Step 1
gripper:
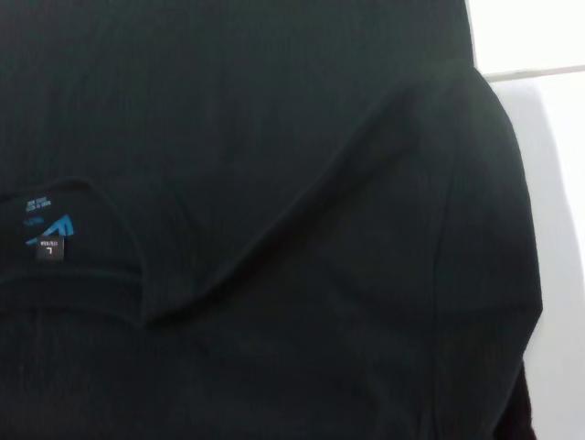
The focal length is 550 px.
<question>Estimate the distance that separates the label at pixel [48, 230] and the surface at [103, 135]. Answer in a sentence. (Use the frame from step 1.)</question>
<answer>distance from the label at pixel [48, 230] to the surface at [103, 135] is roughly 7.3 cm</answer>
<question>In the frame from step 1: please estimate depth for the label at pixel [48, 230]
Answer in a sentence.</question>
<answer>The label at pixel [48, 230] sits 33.9 cm from the camera.</answer>
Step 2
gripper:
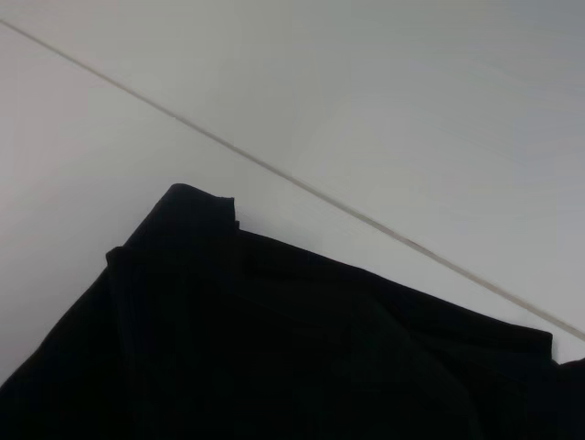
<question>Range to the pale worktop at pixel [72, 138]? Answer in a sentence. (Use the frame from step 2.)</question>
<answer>Looking through the camera, the pale worktop at pixel [72, 138] is about 36.3 cm away.</answer>
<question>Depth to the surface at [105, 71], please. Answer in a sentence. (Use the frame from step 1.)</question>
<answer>By my estimate, the surface at [105, 71] is 40.1 cm from the camera.</answer>
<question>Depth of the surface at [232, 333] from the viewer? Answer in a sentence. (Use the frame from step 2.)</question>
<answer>The distance from the camera to the surface at [232, 333] is 27.2 cm.</answer>
